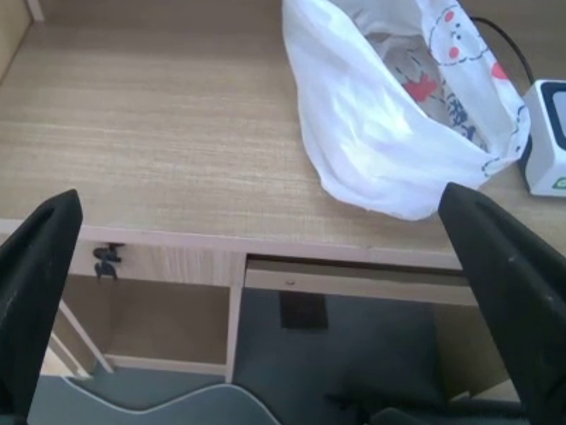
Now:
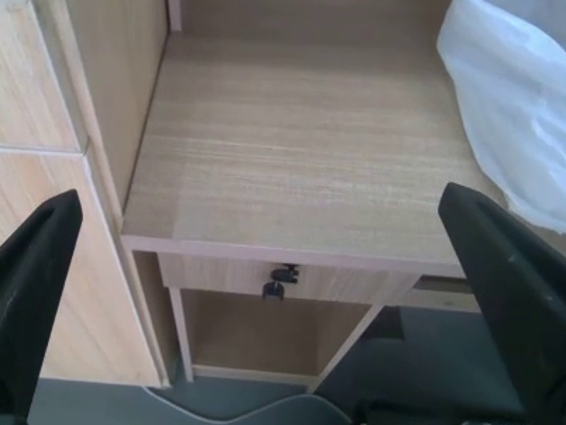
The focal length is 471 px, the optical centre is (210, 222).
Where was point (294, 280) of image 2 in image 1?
[119, 259]
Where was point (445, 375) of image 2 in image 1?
[365, 364]
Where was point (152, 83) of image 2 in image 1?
[0, 71]
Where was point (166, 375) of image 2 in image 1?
[80, 364]
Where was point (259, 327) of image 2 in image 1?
[174, 317]
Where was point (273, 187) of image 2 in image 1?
[96, 168]
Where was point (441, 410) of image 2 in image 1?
[358, 398]
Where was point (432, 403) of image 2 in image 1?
[350, 391]
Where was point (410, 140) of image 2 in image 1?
[244, 122]
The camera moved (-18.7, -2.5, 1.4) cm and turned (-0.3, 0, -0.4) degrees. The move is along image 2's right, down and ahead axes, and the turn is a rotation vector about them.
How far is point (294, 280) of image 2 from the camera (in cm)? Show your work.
Same point in image 1: (119, 259)
Lens distortion: small
With the camera's turn undone = (119, 259) rotated by (0.3, 0, 0.4) degrees = (119, 256)
Parallax in x = 119 - 294 = -175 px
Pixels from centre = 119 - 210 = -91 px
Depth = (focal length * move right - pixels from centre * move ahead) / parallax = (471 * (-18.7) - (-91) * 1.4) / (-175) = (-8807.7 - (-127.4)) / (-175) = -8680.3 / (-175) = 49.6 cm
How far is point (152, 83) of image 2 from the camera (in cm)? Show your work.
Same point in image 1: (0, 71)
Lens distortion: small
With the camera's turn undone = (0, 71) rotated by (0.3, 0, 0.4) degrees = (1, 67)
Parallax in x = 1 - 152 = -151 px
Pixels from centre = 1 - 210 = -209 px
Depth = (focal length * move right - pixels from centre * move ahead) / parallax = (471 * (-18.7) - (-209) * 1.4) / (-151) = (-8807.7 - (-292.6)) / (-151) = -8515.1 / (-151) = 56.4 cm
